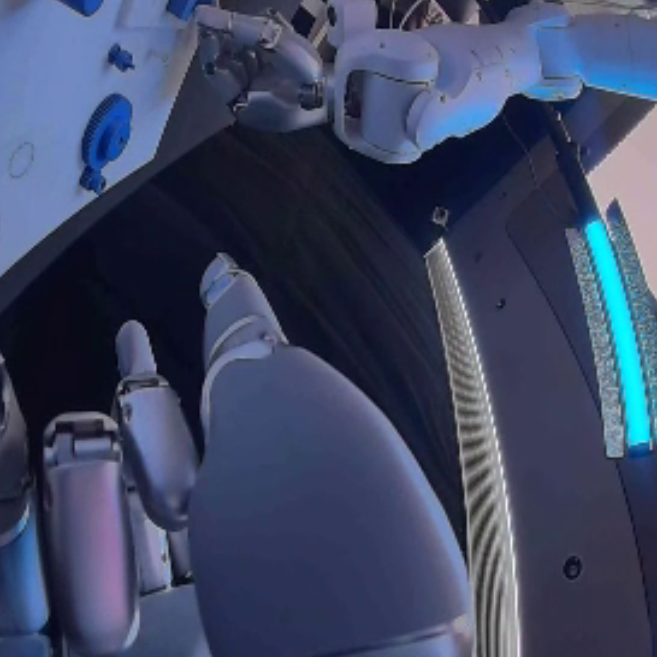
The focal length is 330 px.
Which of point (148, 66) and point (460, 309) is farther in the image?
point (460, 309)

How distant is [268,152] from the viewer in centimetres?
160.5

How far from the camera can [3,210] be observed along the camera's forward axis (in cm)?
14.4

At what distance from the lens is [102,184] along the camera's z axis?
24.6cm

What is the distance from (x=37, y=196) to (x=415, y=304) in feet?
6.976

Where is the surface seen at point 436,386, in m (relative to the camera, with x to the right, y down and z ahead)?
(0.612, 0.239, 1.806)

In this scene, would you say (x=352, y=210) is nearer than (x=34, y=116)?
No

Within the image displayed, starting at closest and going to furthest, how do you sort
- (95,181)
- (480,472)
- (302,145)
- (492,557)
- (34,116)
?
(34,116)
(95,181)
(492,557)
(480,472)
(302,145)

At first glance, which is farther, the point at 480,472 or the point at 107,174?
the point at 480,472

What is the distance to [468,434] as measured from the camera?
166.9 centimetres

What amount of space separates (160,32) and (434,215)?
10.127 ft

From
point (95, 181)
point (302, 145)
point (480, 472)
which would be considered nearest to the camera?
point (95, 181)

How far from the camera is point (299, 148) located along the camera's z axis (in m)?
2.055

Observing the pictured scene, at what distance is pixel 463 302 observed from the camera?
2.366m

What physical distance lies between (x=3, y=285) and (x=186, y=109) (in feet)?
1.076

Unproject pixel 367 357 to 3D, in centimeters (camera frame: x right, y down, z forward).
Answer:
(15.3, 8.9, 130.6)

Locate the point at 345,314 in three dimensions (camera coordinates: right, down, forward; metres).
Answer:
(0.068, -0.047, 1.329)

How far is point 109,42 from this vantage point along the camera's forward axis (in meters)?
0.171

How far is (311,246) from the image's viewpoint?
1.393 m

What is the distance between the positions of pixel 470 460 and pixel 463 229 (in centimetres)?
189.3

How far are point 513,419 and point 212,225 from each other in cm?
153.6

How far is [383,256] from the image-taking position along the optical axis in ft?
6.961

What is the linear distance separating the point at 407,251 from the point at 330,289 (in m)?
1.612
